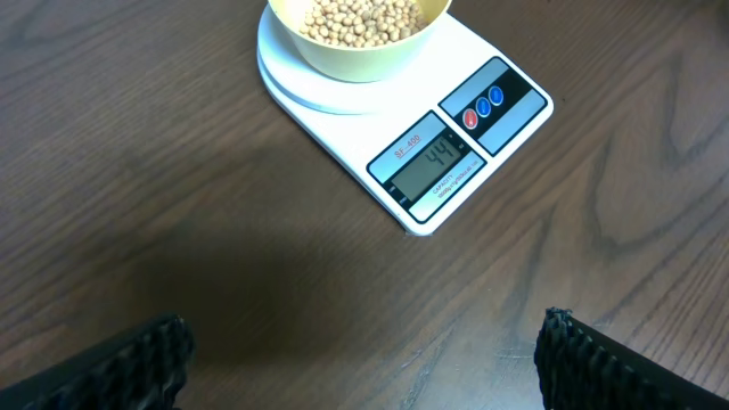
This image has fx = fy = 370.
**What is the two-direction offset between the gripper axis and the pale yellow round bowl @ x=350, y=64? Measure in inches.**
left 0.4 inches / up 2.0 inches

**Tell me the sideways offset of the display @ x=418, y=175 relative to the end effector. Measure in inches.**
right 1.4 inches

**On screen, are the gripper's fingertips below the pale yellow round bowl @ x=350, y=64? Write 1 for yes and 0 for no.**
1

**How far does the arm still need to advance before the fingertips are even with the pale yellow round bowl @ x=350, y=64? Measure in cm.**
16.8 centimeters

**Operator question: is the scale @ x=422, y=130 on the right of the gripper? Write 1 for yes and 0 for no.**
1

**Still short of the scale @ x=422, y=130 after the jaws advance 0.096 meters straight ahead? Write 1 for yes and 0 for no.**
1

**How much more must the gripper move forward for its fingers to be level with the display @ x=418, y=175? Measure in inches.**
6.4 inches

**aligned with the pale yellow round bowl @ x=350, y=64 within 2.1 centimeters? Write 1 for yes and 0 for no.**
0

